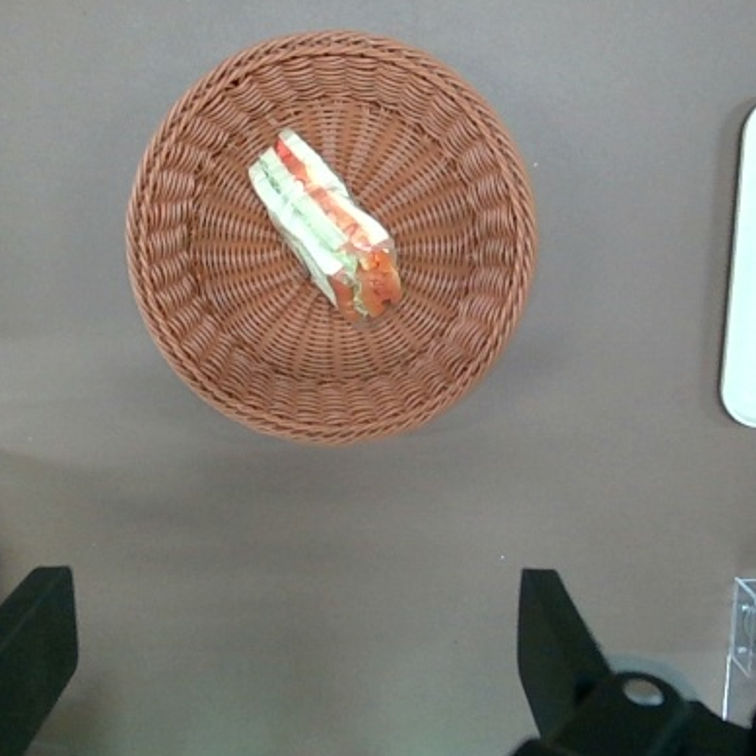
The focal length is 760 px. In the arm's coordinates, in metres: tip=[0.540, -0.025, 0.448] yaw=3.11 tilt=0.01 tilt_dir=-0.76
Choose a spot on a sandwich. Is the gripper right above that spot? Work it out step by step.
Sandwich: at (325, 228)
Going straight down, the gripper lands at: (344, 317)
Gap right in the image ≈ -0.008 m
Gap up in the image ≈ 0.072 m
Image right, in the arm's axes = (cos(yaw), sin(yaw)) = (cos(3.11), sin(3.11)) = (-1.000, 0.032)
Image up, in the arm's axes = (-sin(yaw), cos(yaw)) = (-0.032, -1.000)
Move = gap right × image right + gap up × image up = -0.008 × (-1.000, 0.032) + 0.072 × (-0.032, -1.000) = (0.006, -0.072) m
Goal = tip + move = (0.540, -0.025) + (0.006, -0.072) = (0.546, -0.097) m
Distance to move = √(0.006² + (-0.072)²) = 0.072 m
Lined up (within 0.02 m)? 0.072 ≥ 0.02, so no
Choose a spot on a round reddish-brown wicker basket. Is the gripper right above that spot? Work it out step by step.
Round reddish-brown wicker basket: at (187, 280)
Going straight down, the gripper lands at: (344, 317)
Gap right in the image ≈ -0.119 m
Gap up in the image ≈ 0.031 m
Image right, in the arm's axes = (cos(yaw), sin(yaw)) = (cos(3.11), sin(3.11)) = (-1.000, 0.032)
Image up, in the arm's axes = (-sin(yaw), cos(yaw)) = (-0.032, -1.000)
Move = gap right × image right + gap up × image up = -0.119 × (-1.000, 0.032) + 0.031 × (-0.032, -1.000) = (0.118, -0.035) m
Goal = tip + move = (0.540, -0.025) + (0.118, -0.035) = (0.658, -0.060) m
Distance to move = √(0.118² + (-0.035)²) = 0.123 m
Lined up (within 0.02 m)? 0.123 ≥ 0.02, so no
